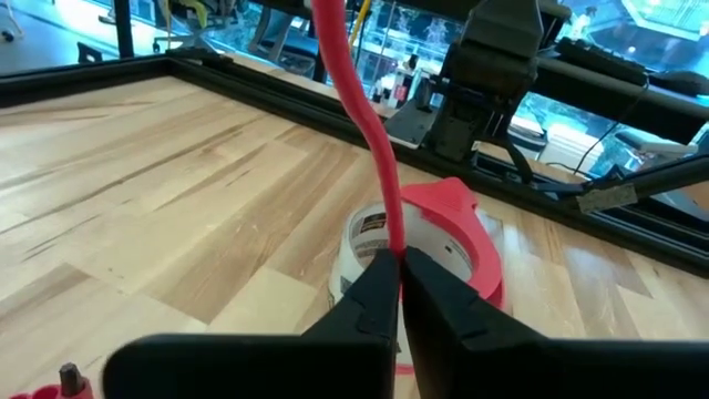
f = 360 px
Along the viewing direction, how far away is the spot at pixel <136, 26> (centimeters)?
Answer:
It's about 323.6 cm away.
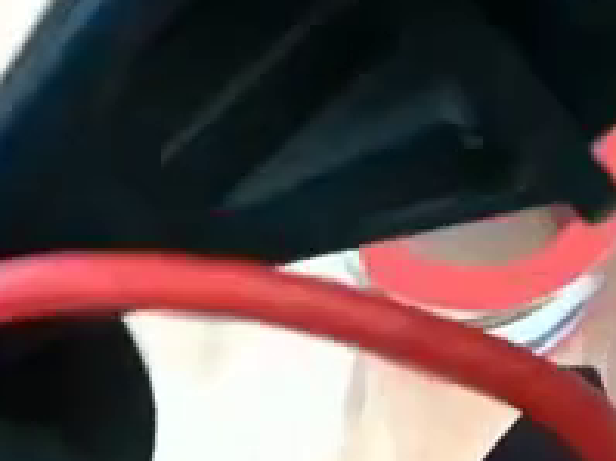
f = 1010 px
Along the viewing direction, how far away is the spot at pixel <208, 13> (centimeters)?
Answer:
It's about 9.5 cm away.
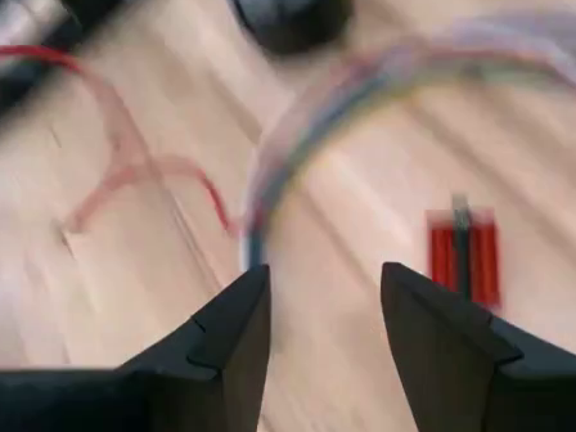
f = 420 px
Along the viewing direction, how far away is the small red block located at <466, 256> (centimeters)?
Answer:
It's about 27.7 cm away.
